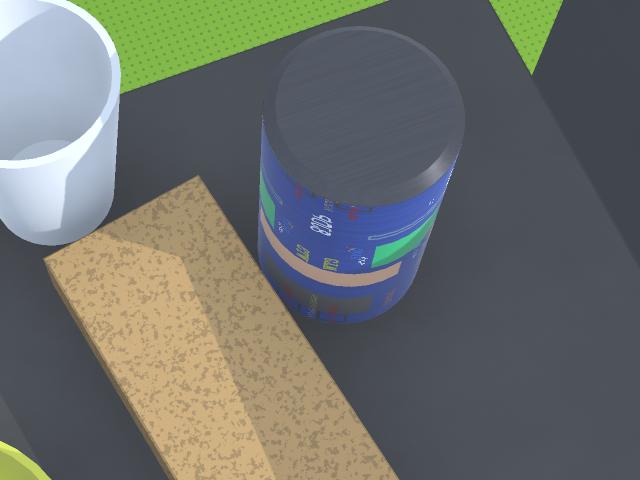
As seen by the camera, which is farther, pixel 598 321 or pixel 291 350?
pixel 598 321

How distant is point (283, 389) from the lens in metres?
0.469

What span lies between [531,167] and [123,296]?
0.601 feet

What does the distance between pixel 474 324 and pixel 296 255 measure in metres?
0.095

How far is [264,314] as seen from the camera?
0.480 m

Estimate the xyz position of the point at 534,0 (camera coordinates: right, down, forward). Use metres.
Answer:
(0.253, -0.282, 1.507)

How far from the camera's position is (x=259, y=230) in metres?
0.491

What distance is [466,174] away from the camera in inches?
21.29

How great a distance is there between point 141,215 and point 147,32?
100.1cm

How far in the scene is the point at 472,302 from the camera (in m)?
0.518

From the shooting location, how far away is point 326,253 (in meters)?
0.442

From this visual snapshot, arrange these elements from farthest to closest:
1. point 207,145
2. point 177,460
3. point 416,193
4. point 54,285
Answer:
point 207,145 > point 54,285 > point 177,460 > point 416,193

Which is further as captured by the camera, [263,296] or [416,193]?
[263,296]

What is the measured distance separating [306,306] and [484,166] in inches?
4.13

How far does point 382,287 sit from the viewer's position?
0.477 metres

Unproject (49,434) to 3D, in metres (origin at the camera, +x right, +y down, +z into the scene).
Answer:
(-0.103, 0.074, 0.487)

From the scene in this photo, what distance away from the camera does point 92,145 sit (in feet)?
1.446
